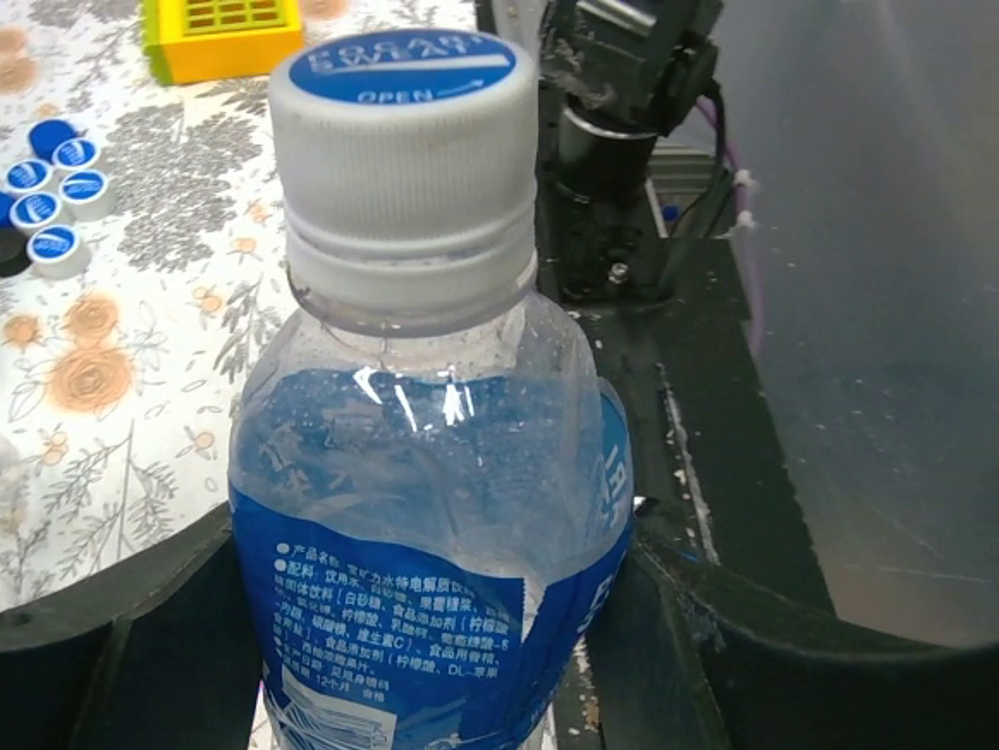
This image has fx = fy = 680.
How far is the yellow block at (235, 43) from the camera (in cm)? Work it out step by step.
Physical size ≈ 10.9 cm
Endpoints: (143, 43), (303, 43)
Size in the image = 303 − 143 = 160 px
Depth = focal length × physical size ÷ size in the image = 680 × 10.9 ÷ 160 = 46.3 cm
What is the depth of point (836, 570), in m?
0.334
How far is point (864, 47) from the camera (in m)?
0.541
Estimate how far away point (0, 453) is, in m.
0.322
